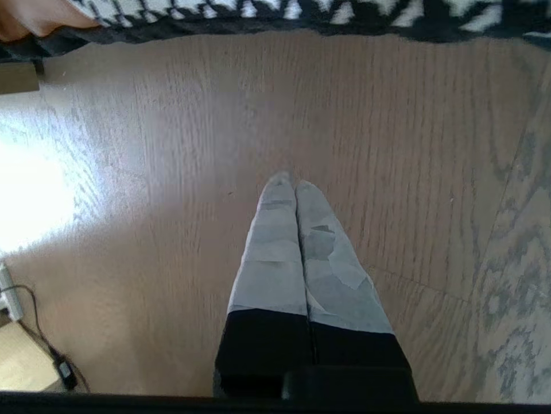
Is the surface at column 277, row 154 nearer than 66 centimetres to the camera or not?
yes
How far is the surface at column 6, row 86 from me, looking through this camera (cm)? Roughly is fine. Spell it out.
fifty-four centimetres
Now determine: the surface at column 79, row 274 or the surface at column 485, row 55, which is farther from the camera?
the surface at column 79, row 274
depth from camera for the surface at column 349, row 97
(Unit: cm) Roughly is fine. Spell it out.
thirty-one centimetres
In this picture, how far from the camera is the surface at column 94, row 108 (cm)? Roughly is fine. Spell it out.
fifty-one centimetres
